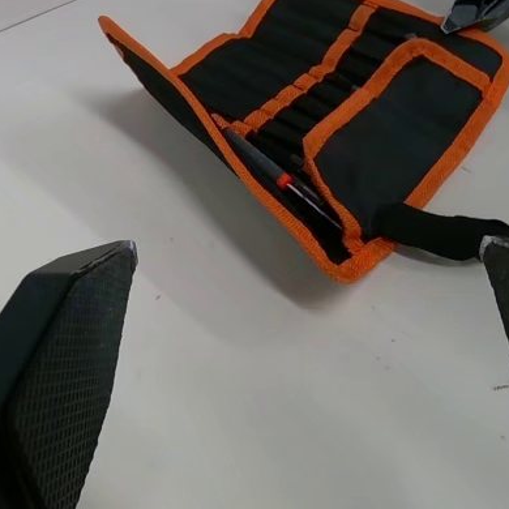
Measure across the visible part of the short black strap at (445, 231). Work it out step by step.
Real size ≈ 1.8 cm
Edges: (441, 256), (448, 217)
Size in the image = √((448 − 441)² + (256 − 217)²) = 40 px
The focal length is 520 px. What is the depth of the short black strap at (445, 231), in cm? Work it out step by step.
Depth = focal length × real size / size in the image = 520 × 1.8 / 40 = 23.4 cm
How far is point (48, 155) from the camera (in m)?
0.247
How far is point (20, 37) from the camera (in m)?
0.320
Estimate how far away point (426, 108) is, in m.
0.269
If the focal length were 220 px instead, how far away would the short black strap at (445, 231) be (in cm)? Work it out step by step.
Depth = focal length × real size / size in the image = 220 × 1.8 / 40 = 9.9 cm
